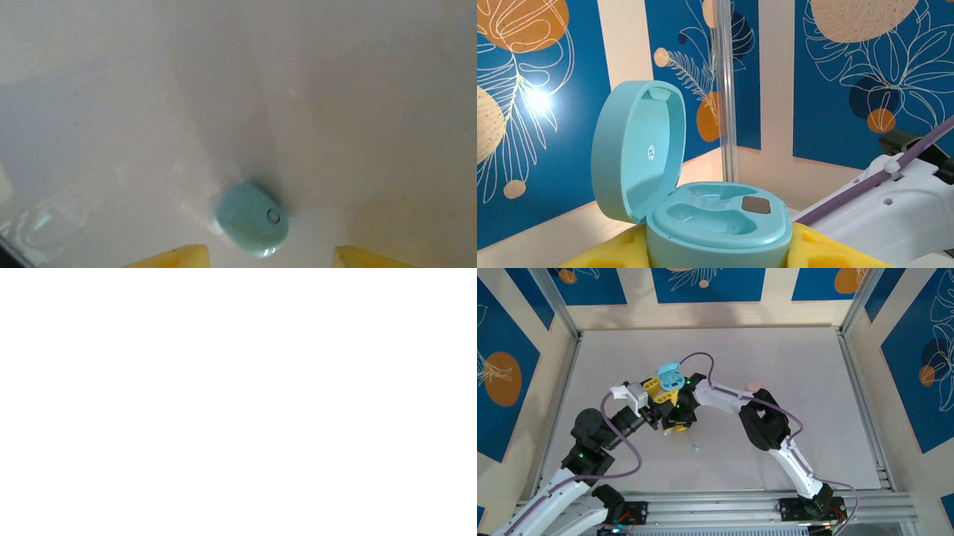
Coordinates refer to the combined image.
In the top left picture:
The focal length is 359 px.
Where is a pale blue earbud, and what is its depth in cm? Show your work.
Position in the image: (251, 219)
Edge pixels: (225, 192), (279, 246)
Span in pixels = sqrt((279 - 225)**2 + (246 - 192)**2) = 76 px
Physical span ~ 2.1 cm
Distance = focal length * physical span / span in pixels = 359 * 2.1 / 76 = 9.9 cm
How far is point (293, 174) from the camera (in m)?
0.09
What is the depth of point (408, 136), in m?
0.07
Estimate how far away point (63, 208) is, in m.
0.19
